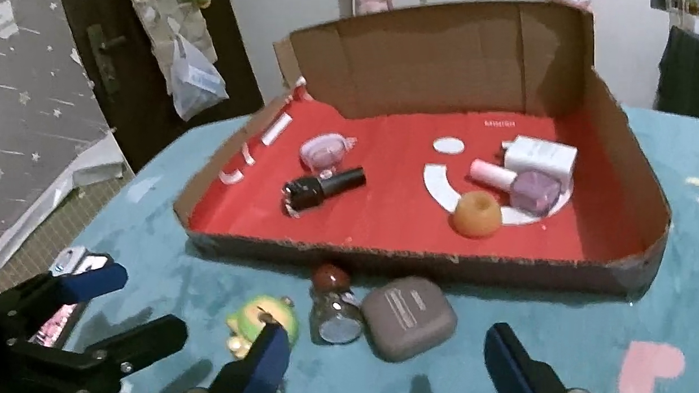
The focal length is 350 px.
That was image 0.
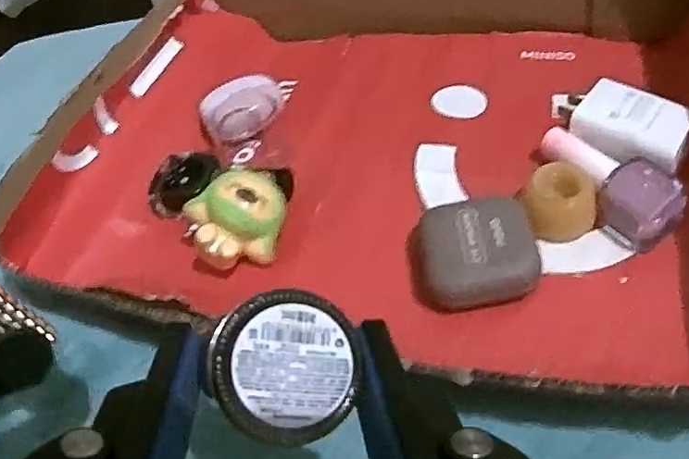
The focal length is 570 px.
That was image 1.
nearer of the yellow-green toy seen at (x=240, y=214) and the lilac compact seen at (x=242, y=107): The yellow-green toy.
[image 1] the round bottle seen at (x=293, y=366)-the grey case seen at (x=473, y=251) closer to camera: The round bottle.
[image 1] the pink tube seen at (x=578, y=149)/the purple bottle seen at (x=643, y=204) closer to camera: The purple bottle.
